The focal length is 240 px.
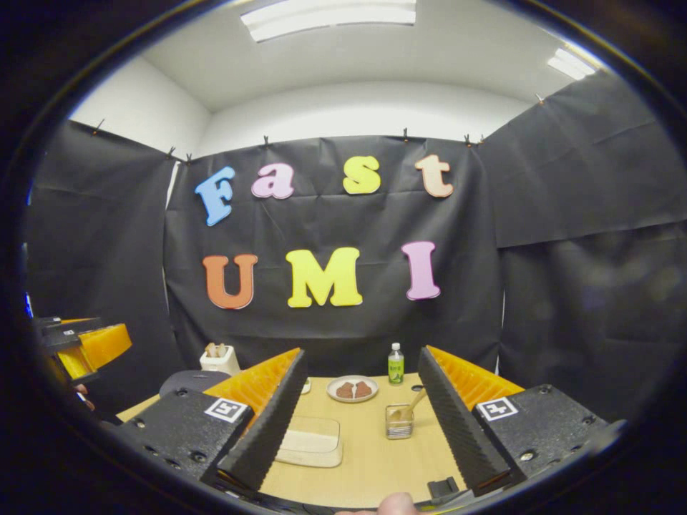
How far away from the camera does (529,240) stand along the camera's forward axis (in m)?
0.815

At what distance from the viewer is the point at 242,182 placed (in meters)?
1.131

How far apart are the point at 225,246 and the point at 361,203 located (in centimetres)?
75.4

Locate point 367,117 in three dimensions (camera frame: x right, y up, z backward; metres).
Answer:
(0.166, 1.239, -1.468)

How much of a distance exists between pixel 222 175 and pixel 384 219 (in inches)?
37.37

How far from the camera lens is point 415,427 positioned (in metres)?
0.473

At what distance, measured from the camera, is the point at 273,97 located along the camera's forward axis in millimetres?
1609

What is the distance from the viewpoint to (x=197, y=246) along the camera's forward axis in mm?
1033

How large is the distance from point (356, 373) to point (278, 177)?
1.245 meters

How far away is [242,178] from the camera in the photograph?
1134 millimetres

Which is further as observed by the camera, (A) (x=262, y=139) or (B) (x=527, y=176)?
(A) (x=262, y=139)

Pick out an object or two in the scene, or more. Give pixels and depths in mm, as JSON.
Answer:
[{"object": "wooden spoon", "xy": [407, 410], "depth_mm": 473}]

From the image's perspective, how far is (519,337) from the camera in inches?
32.57

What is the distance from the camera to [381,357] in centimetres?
102.0

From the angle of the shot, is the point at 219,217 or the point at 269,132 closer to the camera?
the point at 219,217

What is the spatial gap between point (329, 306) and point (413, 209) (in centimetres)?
71.5

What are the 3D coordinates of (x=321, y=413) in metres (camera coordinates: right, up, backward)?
(-0.086, -0.607, -0.616)

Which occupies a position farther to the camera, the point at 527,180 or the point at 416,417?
the point at 527,180
